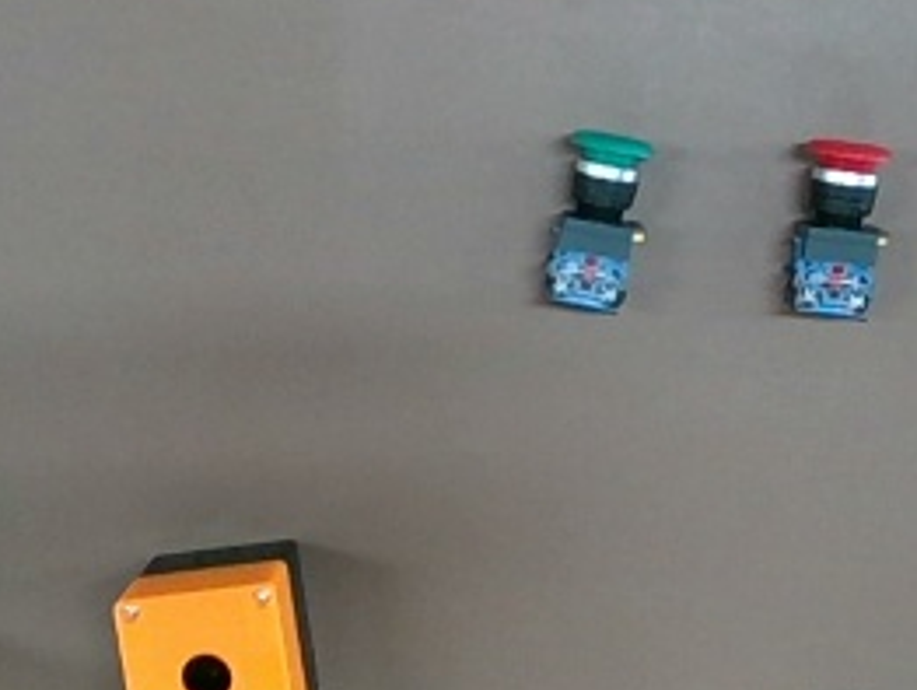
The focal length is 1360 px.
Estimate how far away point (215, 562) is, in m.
0.644
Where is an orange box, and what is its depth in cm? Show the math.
Pixel: (215, 646)
Edges: (123, 670), (307, 644)
Apparent span = √((307 - 123)² + (670 - 644)²) = 186 px
Real span ≈ 8.0 cm
Depth = focal length · real span / apparent span = 1360 · 8.0 / 186 = 58.5 cm
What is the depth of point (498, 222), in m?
0.633
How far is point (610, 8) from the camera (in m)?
0.623
